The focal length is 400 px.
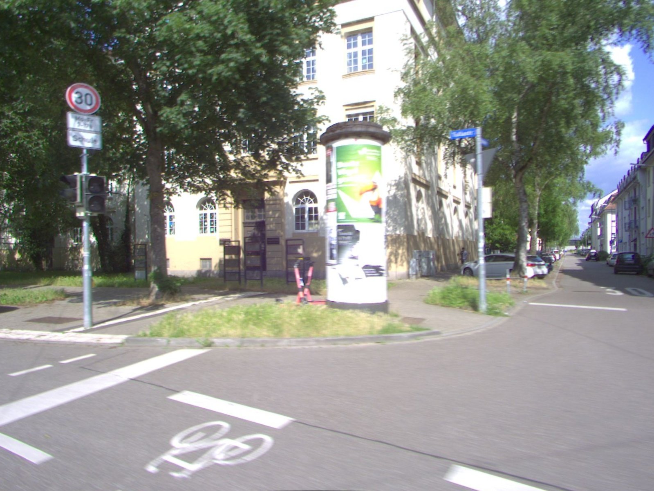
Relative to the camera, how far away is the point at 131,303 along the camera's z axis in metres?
11.3

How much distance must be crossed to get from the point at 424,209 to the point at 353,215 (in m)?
16.9

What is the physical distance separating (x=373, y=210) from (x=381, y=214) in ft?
0.78

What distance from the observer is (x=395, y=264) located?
20.9 metres

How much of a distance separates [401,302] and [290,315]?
516 cm

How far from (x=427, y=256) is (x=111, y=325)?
17980 mm

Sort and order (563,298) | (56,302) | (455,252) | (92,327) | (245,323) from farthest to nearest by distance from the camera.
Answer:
(455,252) → (563,298) → (56,302) → (92,327) → (245,323)

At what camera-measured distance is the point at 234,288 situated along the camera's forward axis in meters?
15.1

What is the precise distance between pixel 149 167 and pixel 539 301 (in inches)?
508

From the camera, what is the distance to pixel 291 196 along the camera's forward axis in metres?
23.1

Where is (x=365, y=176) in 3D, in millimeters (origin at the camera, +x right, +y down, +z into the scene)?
(848, -1451, 8884)

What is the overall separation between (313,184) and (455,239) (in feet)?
50.3

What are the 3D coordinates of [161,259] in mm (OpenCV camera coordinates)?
(-4924, 404, 11776)

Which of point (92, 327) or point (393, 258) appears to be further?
point (393, 258)

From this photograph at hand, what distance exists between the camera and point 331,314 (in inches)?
294

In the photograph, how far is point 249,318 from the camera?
7237 mm

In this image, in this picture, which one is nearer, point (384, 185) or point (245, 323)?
point (245, 323)

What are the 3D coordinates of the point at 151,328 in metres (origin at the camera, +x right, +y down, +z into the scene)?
(-3.12, 1.43, 7.04)

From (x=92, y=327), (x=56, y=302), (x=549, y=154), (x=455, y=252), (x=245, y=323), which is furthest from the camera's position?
(x=455, y=252)

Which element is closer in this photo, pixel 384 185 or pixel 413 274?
pixel 384 185

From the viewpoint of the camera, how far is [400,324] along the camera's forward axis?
25.1 ft

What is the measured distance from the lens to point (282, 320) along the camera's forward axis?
7.19m

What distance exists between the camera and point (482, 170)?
10179 millimetres
